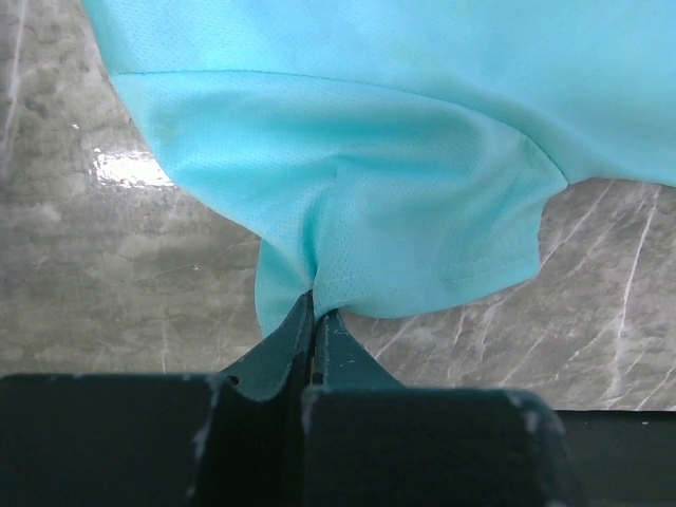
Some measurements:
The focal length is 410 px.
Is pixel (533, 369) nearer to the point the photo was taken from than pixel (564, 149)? Nope
